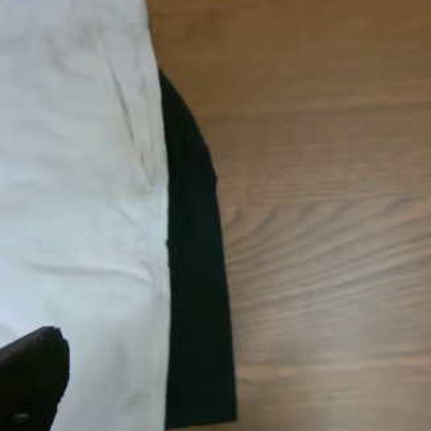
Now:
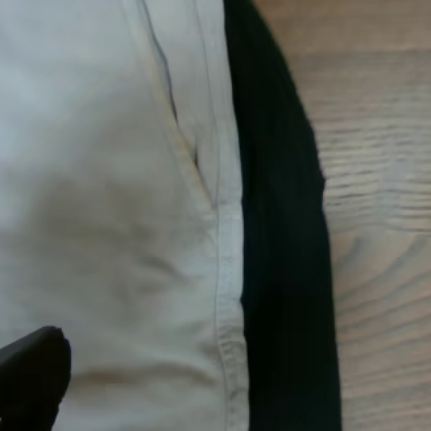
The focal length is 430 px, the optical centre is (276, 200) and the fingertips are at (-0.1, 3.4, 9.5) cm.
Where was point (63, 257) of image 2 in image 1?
[66, 201]
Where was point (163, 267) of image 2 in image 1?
[121, 213]
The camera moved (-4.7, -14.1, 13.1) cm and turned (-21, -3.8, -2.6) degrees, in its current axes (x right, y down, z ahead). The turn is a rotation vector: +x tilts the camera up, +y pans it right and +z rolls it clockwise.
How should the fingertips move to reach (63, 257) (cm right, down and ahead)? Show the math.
Match in image 1: (66, 201)
Lens distortion: small
Without the rotation = (66, 201) rotated by (21, 3.8, 2.6) degrees = (91, 29)
Disparity in y = 29 − 257 = -228 px
Pixels from centre = 29 − 200 = -171 px
Depth = (focal length × move down − pixels from centre × move ahead) / disparity = (430 × (-14.1) − (-171) × 13.1) / (-228) = (-6063 − (-2240.1)) / (-228) = -3822.9 / (-228) = 16.8 cm
Right of the camera = (x − centre x) × depth / focal length = (63 − 276) × 16.8 / 430 = -8.3 cm
Down from the camera = (y − centre y) × depth / focal length = (257 − 200) × 16.8 / 430 = 2.2 cm
From the fingertips = (right, down, depth) − fingertips = (-8.3, 2.2, 16.8) − (-0.1, 3.4, 9.5) = (-8.2, -1.2, 7.3) cm
Would the fingertips close on that exact spot? no
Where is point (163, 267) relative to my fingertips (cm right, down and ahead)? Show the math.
Match in image 1: (121, 213)
Lens distortion: small
Without the rotation = (121, 213) rotated by (21, 3.8, 2.6) degrees = (148, 44)
Disparity in y = 44 − 267 = -223 px
Pixels from centre = 44 − 200 = -156 px
Depth = (focal length × move down − pixels from centre × move ahead) / disparity = (430 × (-14.1) − (-156) × 13.1) / (-223) = (-6063 − (-2043.6)) / (-223) = -4019.4 / (-223) = 18.0 cm
Right of the camera = (x − centre x) × depth / focal length = (163 − 276) × 18.0 / 430 = -4.7 cm
Down from the camera = (y − centre y) × depth / focal length = (267 − 200) × 18.0 / 430 = 2.8 cm
From the fingertips = (right, down, depth) − fingertips = (-4.7, 2.8, 18.0) − (-0.1, 3.4, 9.5) = (-4.6, -0.6, 8.5) cm
Would the fingertips close on that exact spot? no
